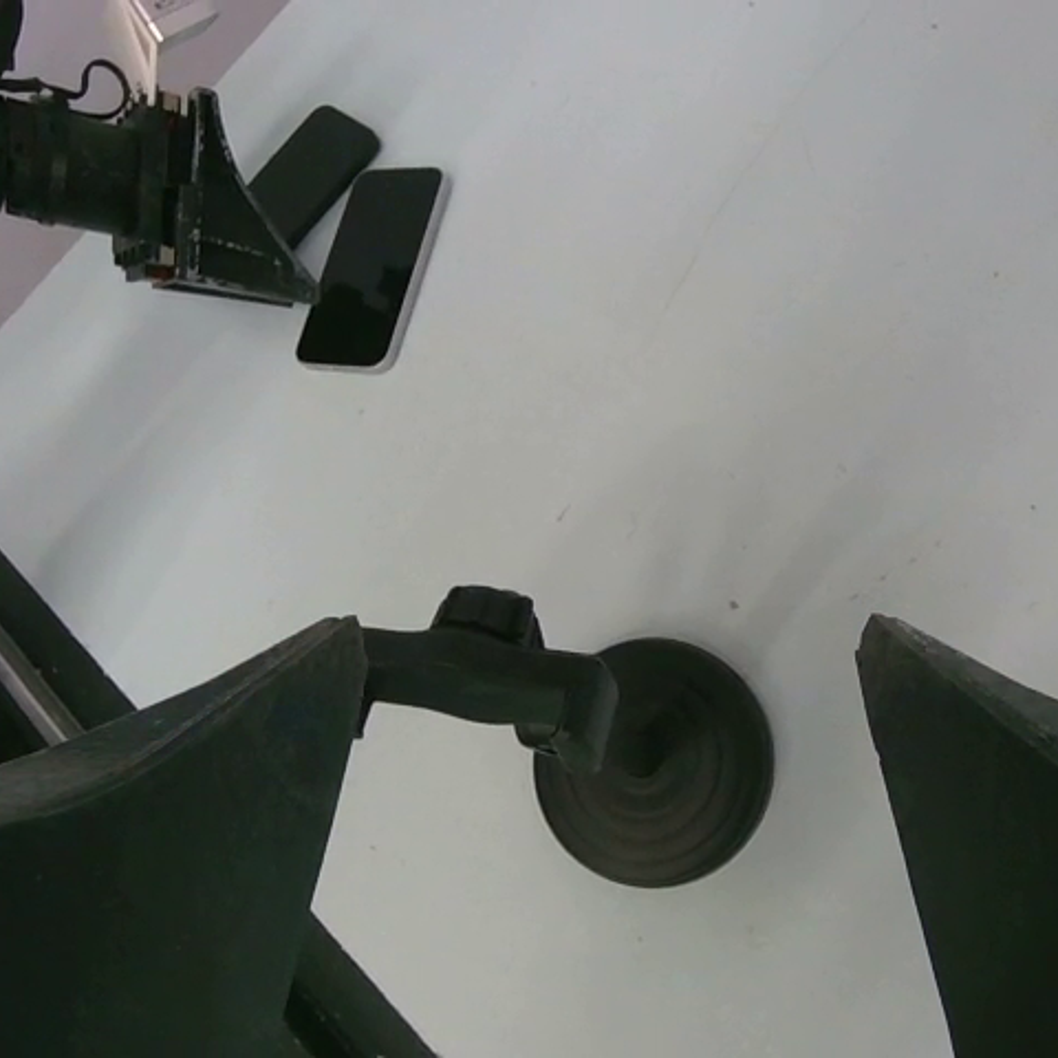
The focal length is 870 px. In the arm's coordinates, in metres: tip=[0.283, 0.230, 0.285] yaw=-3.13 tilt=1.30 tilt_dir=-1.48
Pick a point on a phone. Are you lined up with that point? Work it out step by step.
Phone: pixel (353, 329)
Spot straight below the gripper: (777, 796)
Error right in the image ~ -0.240 m
Error up in the image ~ 0.289 m
Image right, in the arm's axes = (cos(yaw), sin(yaw)) = (cos(-3.13), sin(-3.13)) = (-1.000, -0.012)
Image up, in the arm's axes = (-sin(yaw), cos(yaw)) = (0.012, -1.000)
Move = error right * image right + error up * image up = -0.240 * (-1.000, -0.012) + 0.289 * (0.012, -1.000) = (0.243, -0.286) m
Goal = tip + move = (0.283, 0.230) + (0.243, -0.286) = (0.526, -0.056) m
Length of the move = sqrt(0.243**2 + (-0.286)**2) = 0.375 m
Lined up (within 0.02 m)? 0.375 >= 0.02, so no
